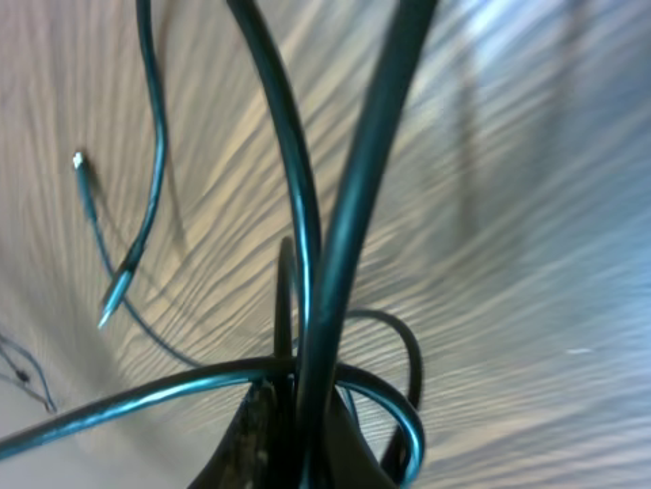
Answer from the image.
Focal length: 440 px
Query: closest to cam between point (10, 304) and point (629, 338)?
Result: point (629, 338)
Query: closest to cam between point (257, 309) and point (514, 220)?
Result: point (514, 220)
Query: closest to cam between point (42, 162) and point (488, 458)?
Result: point (488, 458)
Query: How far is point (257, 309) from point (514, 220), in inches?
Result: approximately 5.7 in
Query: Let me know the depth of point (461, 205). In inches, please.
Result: approximately 5.6 in
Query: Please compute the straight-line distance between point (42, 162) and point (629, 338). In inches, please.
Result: approximately 12.4 in
